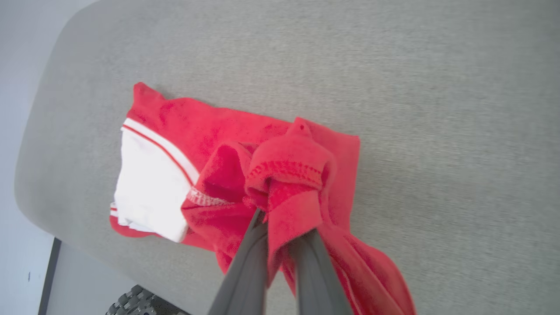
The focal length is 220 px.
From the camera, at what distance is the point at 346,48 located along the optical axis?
222 mm

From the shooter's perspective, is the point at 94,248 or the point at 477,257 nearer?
the point at 477,257

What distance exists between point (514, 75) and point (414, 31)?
94mm

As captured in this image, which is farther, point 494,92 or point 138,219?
point 138,219

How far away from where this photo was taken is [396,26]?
21.1 cm

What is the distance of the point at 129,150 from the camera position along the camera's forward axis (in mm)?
261

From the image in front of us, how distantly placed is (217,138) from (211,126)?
0.018 m

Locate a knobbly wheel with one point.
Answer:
[140, 301]

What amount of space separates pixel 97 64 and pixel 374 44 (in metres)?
0.453

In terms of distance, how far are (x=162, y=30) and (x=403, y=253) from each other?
17.01 inches

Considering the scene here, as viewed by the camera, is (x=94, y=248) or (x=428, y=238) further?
(x=94, y=248)

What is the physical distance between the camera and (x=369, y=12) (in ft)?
0.731

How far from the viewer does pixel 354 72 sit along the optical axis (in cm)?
21.4

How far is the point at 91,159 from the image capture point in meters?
0.335

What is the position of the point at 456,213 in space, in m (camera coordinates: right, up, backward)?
(0.144, -0.032, -0.173)

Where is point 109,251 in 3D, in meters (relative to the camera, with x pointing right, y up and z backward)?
(-0.254, -0.115, -0.313)

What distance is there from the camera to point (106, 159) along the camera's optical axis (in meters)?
0.322

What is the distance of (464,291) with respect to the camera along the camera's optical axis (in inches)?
6.56

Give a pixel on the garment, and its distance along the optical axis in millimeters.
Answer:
(174, 127), 253 millimeters
